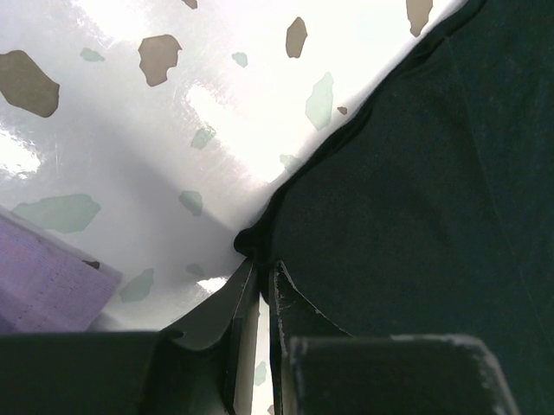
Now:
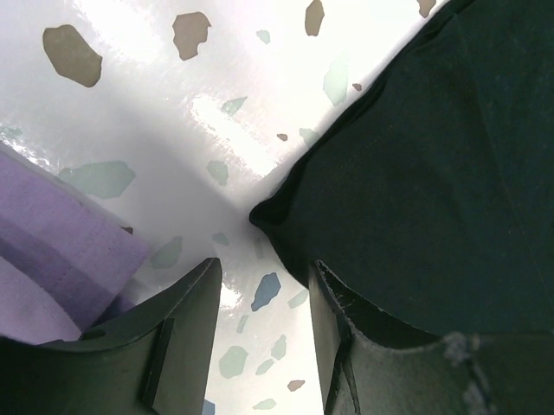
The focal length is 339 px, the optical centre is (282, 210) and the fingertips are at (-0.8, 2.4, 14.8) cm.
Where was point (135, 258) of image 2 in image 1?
[100, 295]
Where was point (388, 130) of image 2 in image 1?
[373, 158]
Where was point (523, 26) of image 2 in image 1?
[519, 46]
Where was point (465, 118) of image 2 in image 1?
[455, 142]
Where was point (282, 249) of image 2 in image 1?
[262, 279]
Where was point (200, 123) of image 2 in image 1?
[171, 152]
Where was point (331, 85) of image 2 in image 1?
[314, 109]
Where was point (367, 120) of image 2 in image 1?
[352, 147]
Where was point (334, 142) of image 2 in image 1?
[316, 171]
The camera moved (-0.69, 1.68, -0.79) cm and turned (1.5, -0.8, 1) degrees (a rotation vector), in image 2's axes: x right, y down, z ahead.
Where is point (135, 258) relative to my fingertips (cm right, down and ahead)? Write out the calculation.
Same point in image 1: (100, 295)
Lens distortion: small
With the camera's turn undone = (100, 295) rotated by (-1.5, 0.8, -1) degrees = (106, 307)
Parallax in y = 307 - 258 = 49 px
Pixels from centre = 307 - 210 = 97 px
Depth = (focal length × move down - pixels from centre × move ahead) / parallax = (339 × 1.68 - 97 × (-0.79)) / 49 = (569.52 - (-76.63)) / 49 = 646.15 / 49 = 13.2 cm
Right of the camera = (x - centre x) × depth / focal length = (135 - 282) × 13.2 / 339 = -5.7 cm
Down from the camera = (y - centre y) × depth / focal length = (258 - 210) × 13.2 / 339 = 1.9 cm
Offset = (right, down, depth) - fingertips = (-5.7, 1.9, 13.2) - (-0.8, 2.4, 14.8) = (-4.9, -0.5, -1.6) cm
Is that point where the fingertips would close? maybe
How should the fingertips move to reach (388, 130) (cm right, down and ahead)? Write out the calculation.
Same point in image 1: (373, 158)
Lens distortion: small
With the camera's turn undone = (373, 158) rotated by (-1.5, 0.8, -1) degrees = (377, 165)
Parallax in y = 165 - 130 = 35 px
Pixels from centre = 165 - 210 = -45 px
Depth = (focal length × move down - pixels from centre × move ahead) / parallax = (339 × 1.68 - (-45) × (-0.79)) / 35 = (569.52 - 35.55) / 35 = 533.97 / 35 = 15.3 cm
Right of the camera = (x - centre x) × depth / focal length = (388 - 282) × 15.3 / 339 = 4.8 cm
Down from the camera = (y - centre y) × depth / focal length = (130 - 210) × 15.3 / 339 = -3.6 cm
Offset = (right, down, depth) - fingertips = (4.8, -3.6, 15.3) - (-0.8, 2.4, 14.8) = (5.6, -6.0, 0.5) cm
Is that point where the fingertips would close? no
